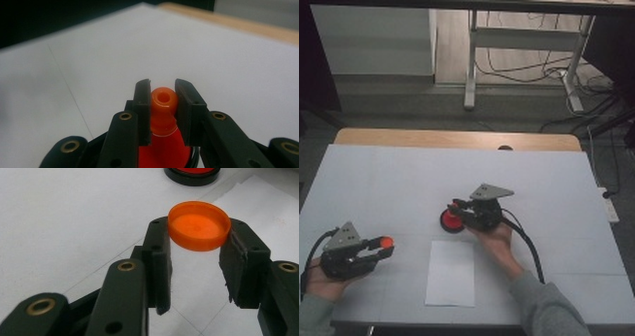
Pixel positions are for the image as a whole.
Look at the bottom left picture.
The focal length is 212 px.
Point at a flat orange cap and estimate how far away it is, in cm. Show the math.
Position in the image: (199, 226)
Edge pixels: (168, 226), (230, 226)
Span in pixels = 230 − 168 = 62 px
Actual span ≈ 3.2 cm
Depth = focal length × actual span / span in pixels = 212 × 3.2 / 62 = 10.9 cm
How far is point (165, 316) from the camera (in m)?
0.154
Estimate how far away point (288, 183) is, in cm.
26.5
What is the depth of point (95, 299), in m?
0.076
